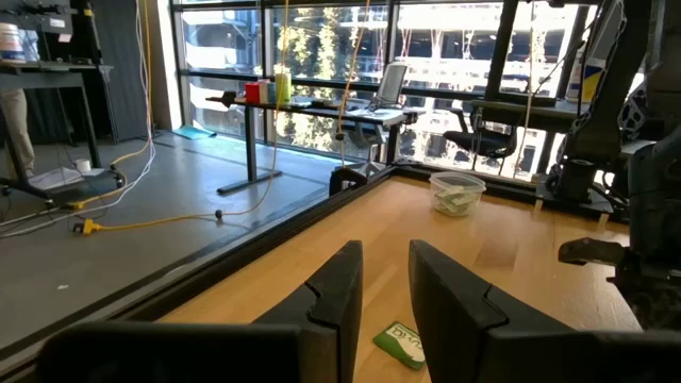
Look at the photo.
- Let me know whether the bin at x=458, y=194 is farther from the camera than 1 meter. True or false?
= False
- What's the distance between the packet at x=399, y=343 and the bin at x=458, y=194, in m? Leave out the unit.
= 0.34
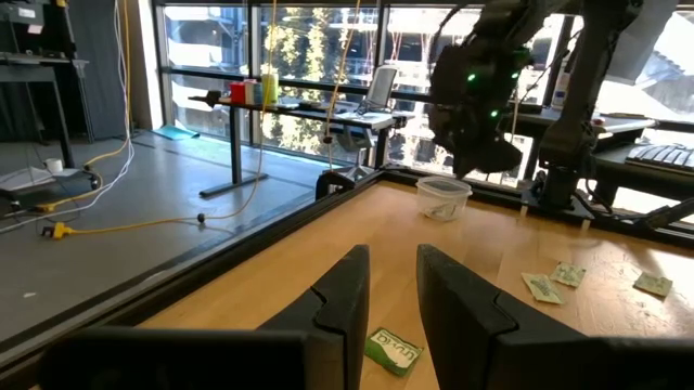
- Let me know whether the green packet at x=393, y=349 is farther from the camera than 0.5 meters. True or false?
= False
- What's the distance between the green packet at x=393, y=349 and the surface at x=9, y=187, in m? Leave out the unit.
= 3.02
